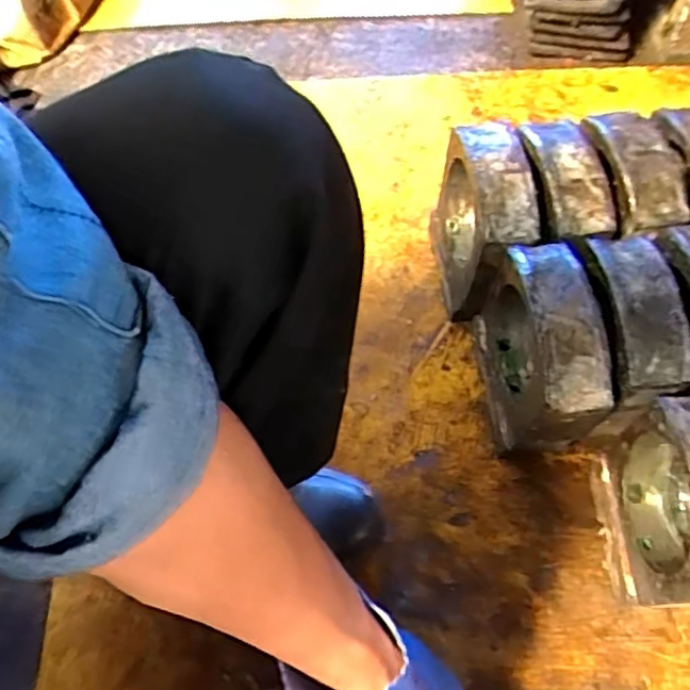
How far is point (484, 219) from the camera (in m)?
0.665
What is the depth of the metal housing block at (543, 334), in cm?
64.0
